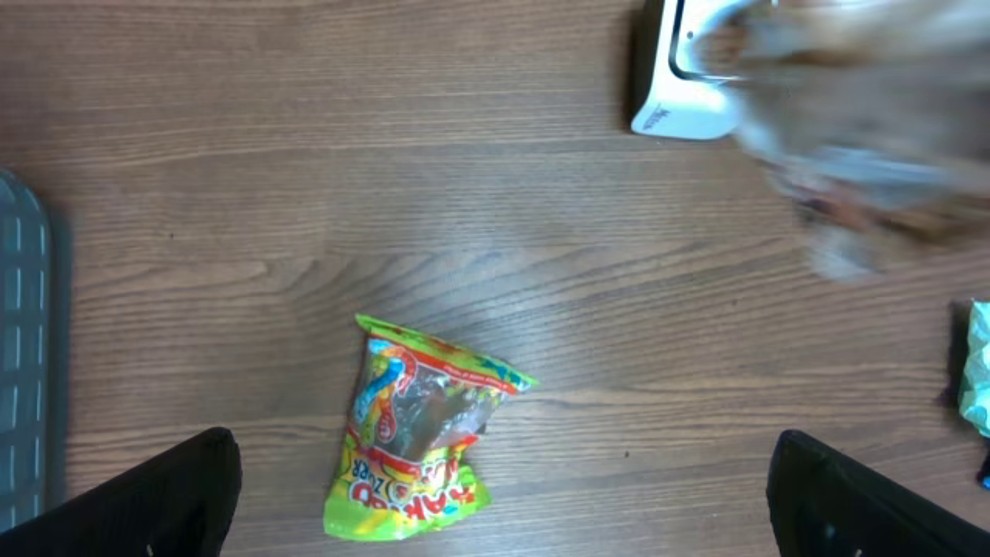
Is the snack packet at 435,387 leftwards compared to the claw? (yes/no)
yes
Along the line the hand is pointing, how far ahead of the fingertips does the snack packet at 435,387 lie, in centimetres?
22.5 centimetres
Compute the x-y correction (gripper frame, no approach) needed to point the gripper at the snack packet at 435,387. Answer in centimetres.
left 4.5 centimetres, down 16.0 centimetres
